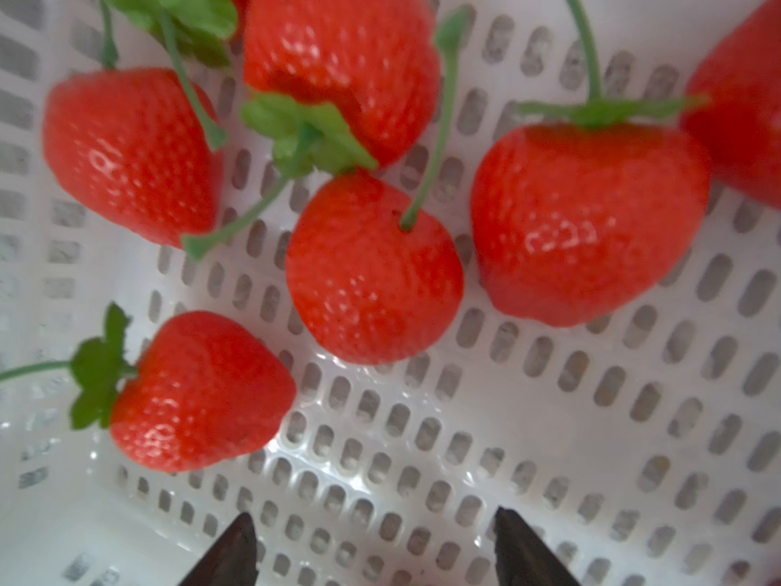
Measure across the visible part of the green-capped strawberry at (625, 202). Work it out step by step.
Real size ≈ 3.7 cm
Opposite edges: (504, 137), (692, 238)
Size in the image = √((692 - 504)² + (238 - 137)²) = 213 px
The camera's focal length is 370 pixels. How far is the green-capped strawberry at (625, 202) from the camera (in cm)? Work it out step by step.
Distance = focal length × real size / size in the image = 370 × 3.7 / 213 = 6.4 cm
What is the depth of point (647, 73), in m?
0.084
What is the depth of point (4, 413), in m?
0.110
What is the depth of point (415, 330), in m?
0.075
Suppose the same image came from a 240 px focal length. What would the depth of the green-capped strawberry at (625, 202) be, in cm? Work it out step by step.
Distance = focal length × real size / size in the image = 240 × 3.7 / 213 = 4.2 cm
